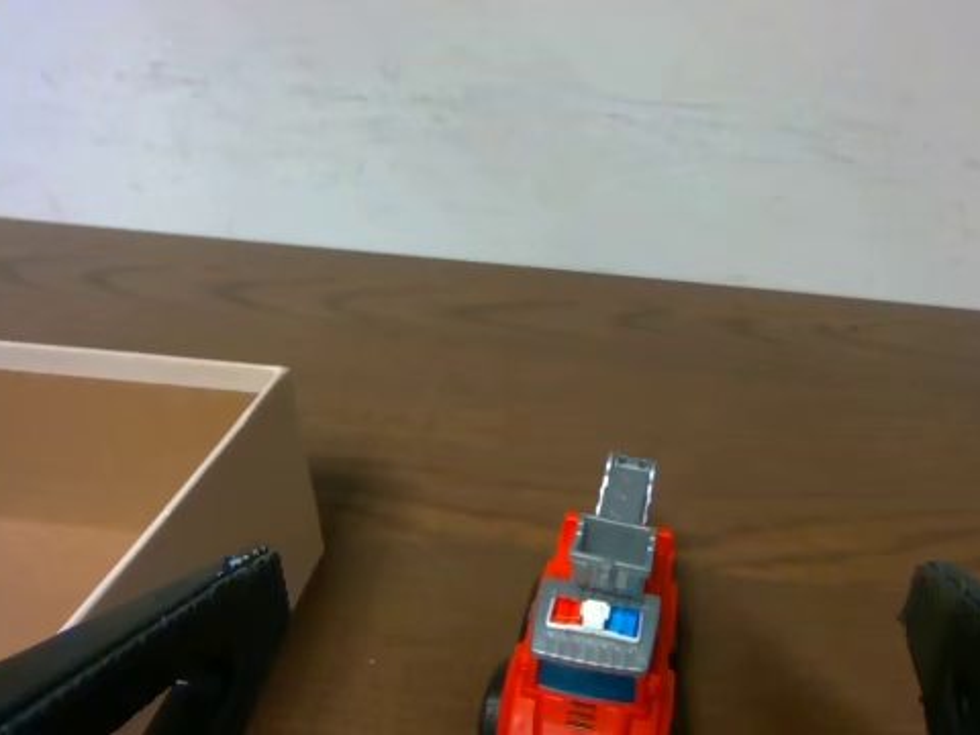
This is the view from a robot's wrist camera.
In its own camera frame, must the tool tip rise or drop to point straight at the glossy red toy fire truck?
Answer:
down
if the hand moves 0.1 meters straight ahead, does it still fall short of the glossy red toy fire truck
Return a boolean.
Answer:
false
By how much, and which way, is the glossy red toy fire truck off to the side of the gripper?
Answer:
0.002 meters to the left
